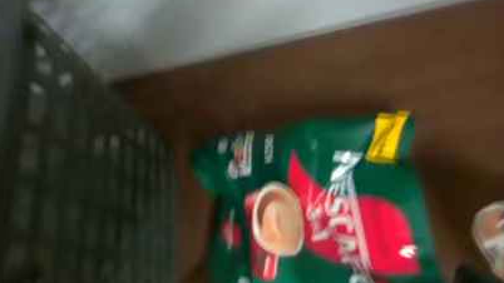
Would a person facing the camera need to reach to their right to get the basket at column 13, row 165?
yes
Is the right half of the image free of the part of the basket at column 13, row 165?
yes
